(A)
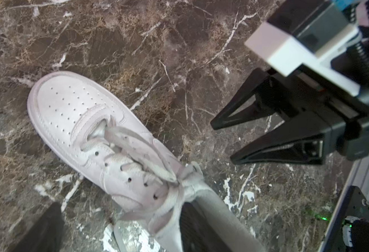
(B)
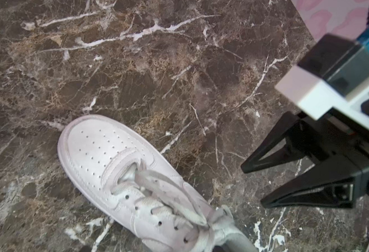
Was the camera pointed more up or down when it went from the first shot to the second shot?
Up.
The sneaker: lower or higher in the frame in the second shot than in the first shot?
Lower.
